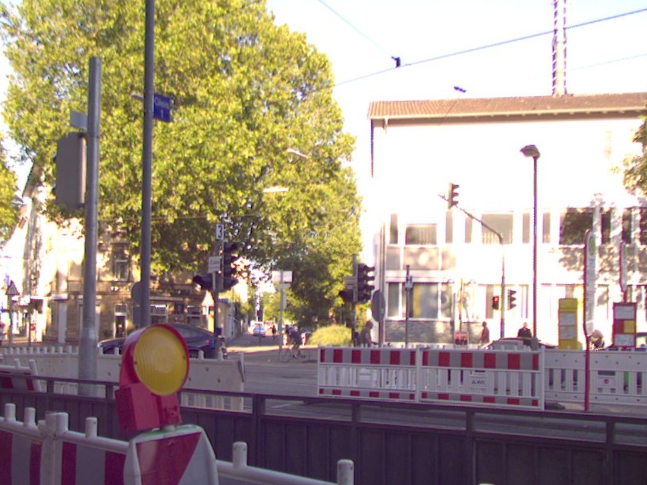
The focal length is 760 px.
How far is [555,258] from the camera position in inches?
1552

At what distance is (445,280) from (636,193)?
9.89m

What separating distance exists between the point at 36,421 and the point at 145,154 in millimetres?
2325

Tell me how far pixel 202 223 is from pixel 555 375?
31768 mm

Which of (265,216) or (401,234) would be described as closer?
(401,234)

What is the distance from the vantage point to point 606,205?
39.6 meters

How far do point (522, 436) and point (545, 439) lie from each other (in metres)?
0.81

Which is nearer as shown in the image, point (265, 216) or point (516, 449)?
point (516, 449)

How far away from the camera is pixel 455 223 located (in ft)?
131

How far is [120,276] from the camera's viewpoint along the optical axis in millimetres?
53786

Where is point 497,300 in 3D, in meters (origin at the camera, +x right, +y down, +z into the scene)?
(7.11, 2.38, 32.25)

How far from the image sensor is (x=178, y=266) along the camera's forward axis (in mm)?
42477

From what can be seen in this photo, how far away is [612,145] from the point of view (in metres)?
39.9

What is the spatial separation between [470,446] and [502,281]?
30.5 meters

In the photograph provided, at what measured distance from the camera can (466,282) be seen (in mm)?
39627

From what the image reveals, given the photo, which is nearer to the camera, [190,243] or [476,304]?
[476,304]

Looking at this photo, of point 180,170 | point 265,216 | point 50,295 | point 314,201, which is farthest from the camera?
point 50,295

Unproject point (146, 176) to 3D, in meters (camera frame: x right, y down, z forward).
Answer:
(-1.37, -0.49, 5.77)

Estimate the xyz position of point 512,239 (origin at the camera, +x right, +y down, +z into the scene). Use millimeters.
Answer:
(9359, -101, 39722)

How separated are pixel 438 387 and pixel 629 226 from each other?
27.6m

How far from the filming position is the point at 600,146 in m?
40.0

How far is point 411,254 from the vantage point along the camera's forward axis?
40079 mm

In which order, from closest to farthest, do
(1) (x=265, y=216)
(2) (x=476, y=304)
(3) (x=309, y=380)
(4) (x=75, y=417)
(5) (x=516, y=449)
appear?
(4) (x=75, y=417) → (5) (x=516, y=449) → (3) (x=309, y=380) → (2) (x=476, y=304) → (1) (x=265, y=216)
